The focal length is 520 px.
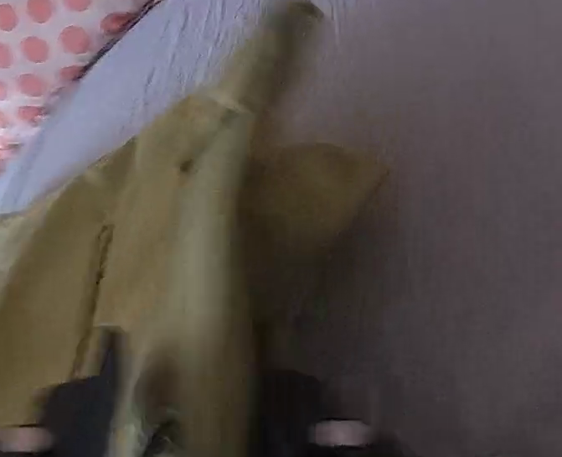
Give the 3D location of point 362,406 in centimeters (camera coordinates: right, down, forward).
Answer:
(1.9, 3.9, 10.9)

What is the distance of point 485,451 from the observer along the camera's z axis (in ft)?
0.280

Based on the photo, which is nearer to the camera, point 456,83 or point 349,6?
point 456,83

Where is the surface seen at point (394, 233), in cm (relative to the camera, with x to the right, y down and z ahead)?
(2.8, 0.1, 12.6)

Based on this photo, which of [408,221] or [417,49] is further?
[417,49]

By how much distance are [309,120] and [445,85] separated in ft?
0.167

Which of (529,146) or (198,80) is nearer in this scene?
(529,146)

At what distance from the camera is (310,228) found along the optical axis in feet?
0.442

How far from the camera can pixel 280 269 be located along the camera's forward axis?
133mm

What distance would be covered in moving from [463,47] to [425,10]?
0.027 meters

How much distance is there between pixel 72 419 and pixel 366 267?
7.6cm

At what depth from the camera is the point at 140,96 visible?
296 millimetres

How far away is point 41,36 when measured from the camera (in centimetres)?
39.2

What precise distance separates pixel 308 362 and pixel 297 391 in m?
0.030

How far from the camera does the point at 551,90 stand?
0.362 feet

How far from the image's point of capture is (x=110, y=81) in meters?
0.356

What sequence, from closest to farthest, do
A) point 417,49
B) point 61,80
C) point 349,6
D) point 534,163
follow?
point 534,163, point 417,49, point 349,6, point 61,80

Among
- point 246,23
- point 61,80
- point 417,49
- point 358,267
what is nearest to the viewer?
point 358,267

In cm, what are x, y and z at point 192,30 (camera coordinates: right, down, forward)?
(-5.0, -11.9, 29.2)

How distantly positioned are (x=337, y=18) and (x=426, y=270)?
117 millimetres

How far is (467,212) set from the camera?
11.4 centimetres

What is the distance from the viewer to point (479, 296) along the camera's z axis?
0.102 m
